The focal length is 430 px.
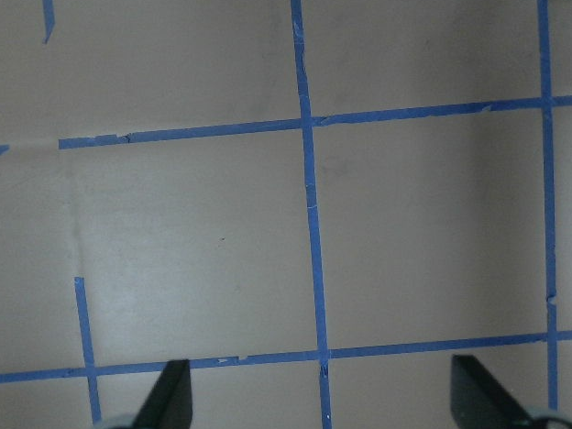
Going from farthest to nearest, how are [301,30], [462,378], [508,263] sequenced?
[508,263]
[301,30]
[462,378]

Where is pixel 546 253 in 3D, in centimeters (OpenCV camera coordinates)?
(26.9, 4.0, 43.9)

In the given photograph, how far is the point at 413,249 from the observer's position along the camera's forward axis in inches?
17.28

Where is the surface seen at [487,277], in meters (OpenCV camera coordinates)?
(0.209, 0.065, 0.443)

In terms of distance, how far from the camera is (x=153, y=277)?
0.443m

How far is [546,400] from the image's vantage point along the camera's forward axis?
461 mm

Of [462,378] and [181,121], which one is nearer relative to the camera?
[462,378]

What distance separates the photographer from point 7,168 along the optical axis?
42.9 centimetres

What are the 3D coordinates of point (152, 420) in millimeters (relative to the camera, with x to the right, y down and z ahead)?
(-35, 54, 110)

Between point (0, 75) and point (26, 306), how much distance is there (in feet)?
0.775

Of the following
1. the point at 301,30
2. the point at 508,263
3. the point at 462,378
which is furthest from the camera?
the point at 508,263

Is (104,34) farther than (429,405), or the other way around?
(429,405)

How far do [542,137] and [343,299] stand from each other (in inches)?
10.11

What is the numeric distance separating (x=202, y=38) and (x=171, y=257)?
0.219 m

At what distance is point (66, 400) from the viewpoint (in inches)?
18.07

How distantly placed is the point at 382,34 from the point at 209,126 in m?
0.190

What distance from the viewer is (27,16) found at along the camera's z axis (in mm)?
410

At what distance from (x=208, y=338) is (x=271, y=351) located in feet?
0.225

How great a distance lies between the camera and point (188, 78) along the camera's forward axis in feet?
1.366

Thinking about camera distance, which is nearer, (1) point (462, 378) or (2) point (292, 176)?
(1) point (462, 378)

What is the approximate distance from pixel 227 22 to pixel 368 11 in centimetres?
13.6

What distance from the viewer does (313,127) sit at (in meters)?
0.423

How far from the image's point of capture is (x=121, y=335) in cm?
45.0
